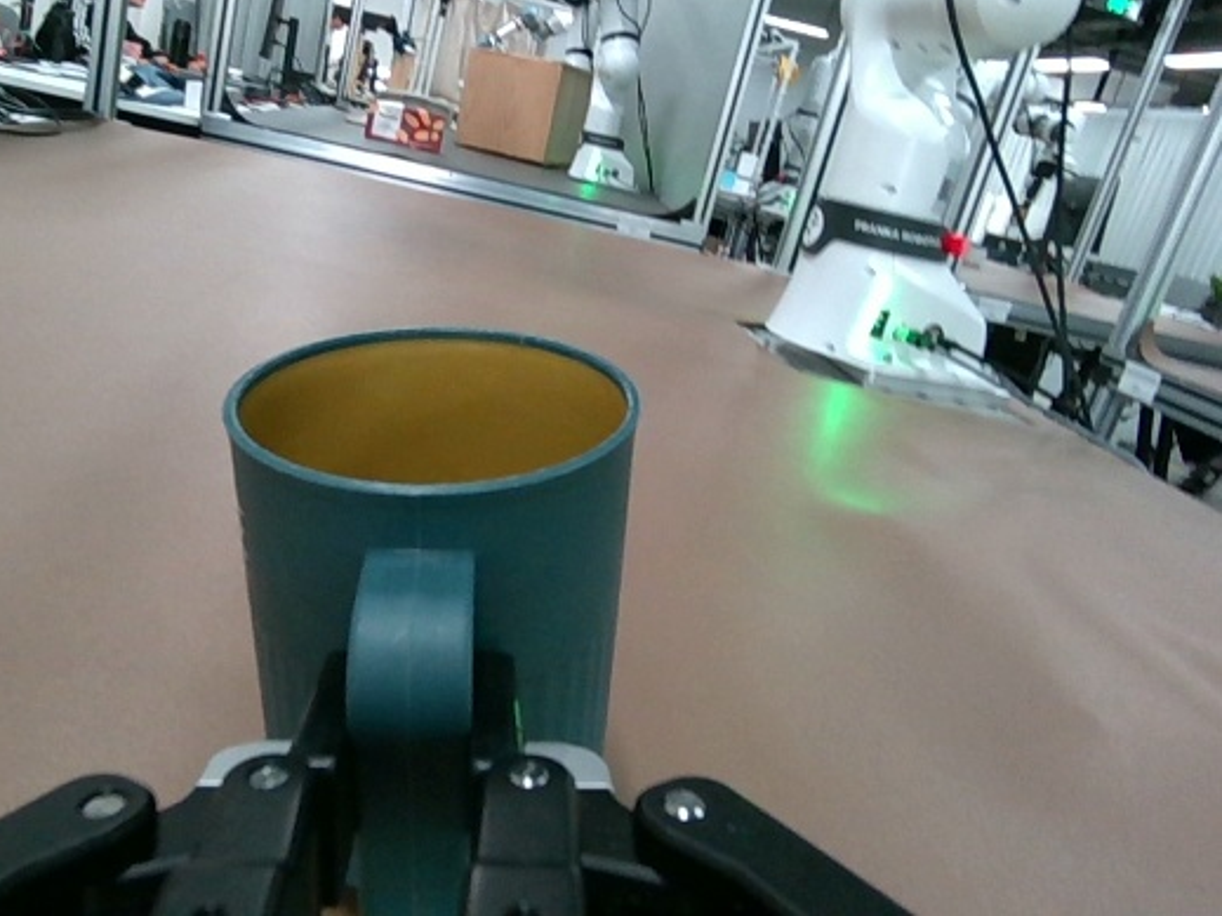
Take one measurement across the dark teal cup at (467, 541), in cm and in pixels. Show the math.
Real size ≈ 6.5 cm
Endpoints: (243, 541), (622, 541)
Apparent size = 622 − 243 = 379 px
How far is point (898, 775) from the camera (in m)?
0.271
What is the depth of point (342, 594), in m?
0.143
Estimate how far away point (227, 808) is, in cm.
10.9
